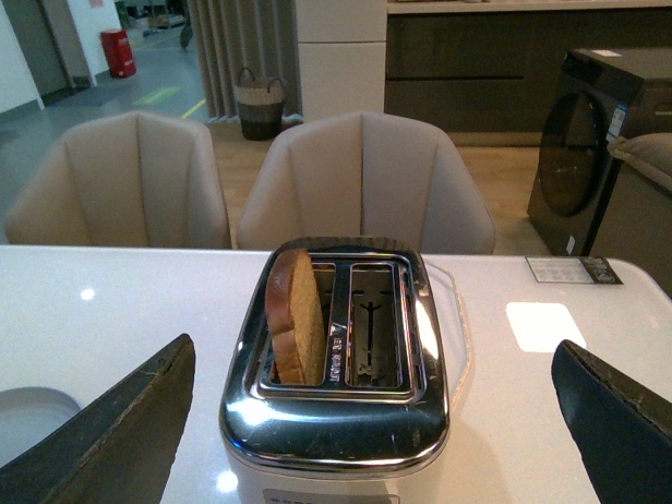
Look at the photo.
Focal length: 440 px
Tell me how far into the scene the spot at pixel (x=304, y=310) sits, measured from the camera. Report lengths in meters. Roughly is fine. around 0.34 meters
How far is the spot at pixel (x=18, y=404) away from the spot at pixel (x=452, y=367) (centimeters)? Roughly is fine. around 52 centimeters
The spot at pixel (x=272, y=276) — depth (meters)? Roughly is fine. around 0.32 meters
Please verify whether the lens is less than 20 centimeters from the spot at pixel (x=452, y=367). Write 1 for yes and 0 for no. 0
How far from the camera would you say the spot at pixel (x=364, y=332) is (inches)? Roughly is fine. around 17 inches
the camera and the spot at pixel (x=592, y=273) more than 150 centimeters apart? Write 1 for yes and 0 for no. 0
